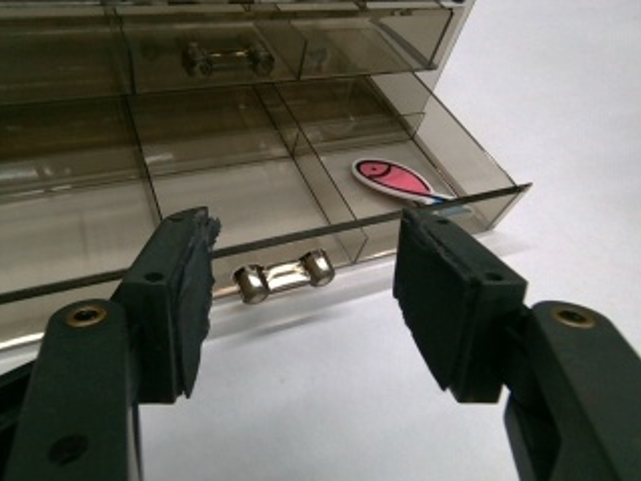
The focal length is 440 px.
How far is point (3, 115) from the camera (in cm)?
20.0
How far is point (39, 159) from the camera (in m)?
0.19
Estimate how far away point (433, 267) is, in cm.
8.8
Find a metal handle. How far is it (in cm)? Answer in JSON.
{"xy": [283, 275], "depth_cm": 15.1}
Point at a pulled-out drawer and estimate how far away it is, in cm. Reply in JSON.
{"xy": [229, 189], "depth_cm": 19.5}
